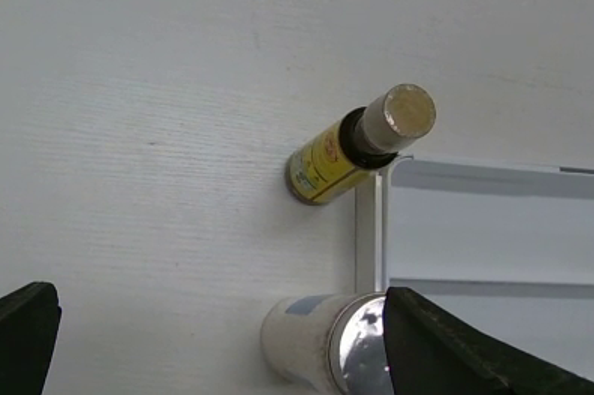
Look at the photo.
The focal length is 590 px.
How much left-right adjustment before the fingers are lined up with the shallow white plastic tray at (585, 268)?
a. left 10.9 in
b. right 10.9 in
b. right 10.9 in
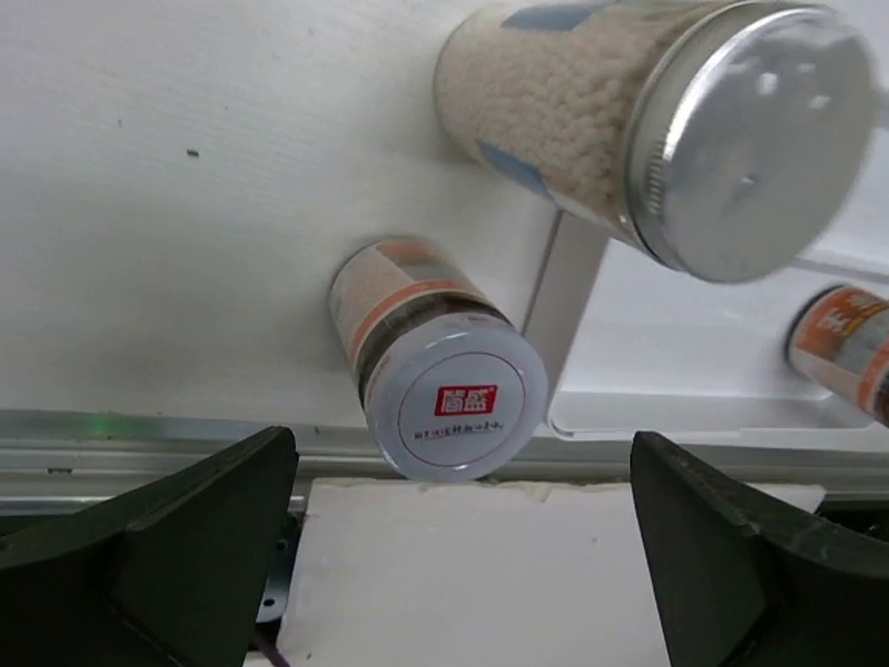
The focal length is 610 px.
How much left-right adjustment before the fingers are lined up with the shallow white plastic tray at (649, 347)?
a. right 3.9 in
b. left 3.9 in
a. right 3.9 in
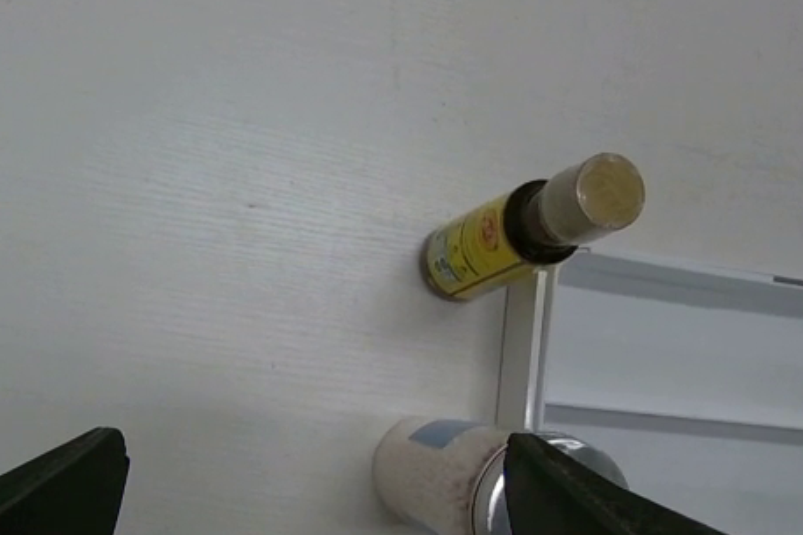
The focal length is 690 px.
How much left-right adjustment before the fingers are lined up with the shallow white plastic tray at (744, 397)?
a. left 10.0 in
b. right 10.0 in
b. right 10.0 in
